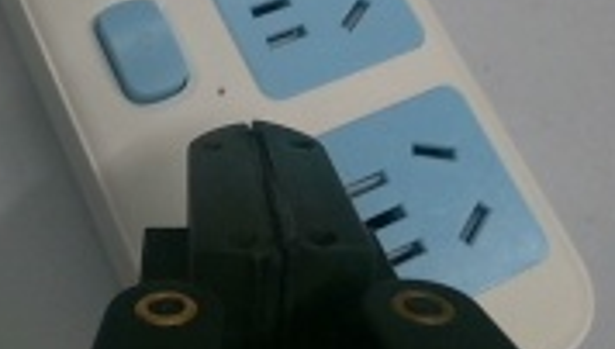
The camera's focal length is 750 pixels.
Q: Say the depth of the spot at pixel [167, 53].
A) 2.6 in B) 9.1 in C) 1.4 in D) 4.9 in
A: D
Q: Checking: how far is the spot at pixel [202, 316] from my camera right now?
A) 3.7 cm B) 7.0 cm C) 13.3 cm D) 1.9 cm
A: B
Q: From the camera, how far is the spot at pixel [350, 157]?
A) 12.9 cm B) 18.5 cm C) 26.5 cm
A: A
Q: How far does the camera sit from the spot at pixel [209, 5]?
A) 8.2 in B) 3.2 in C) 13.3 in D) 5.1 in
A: D
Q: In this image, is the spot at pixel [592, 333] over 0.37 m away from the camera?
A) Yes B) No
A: B
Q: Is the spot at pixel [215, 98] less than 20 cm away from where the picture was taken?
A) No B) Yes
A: B
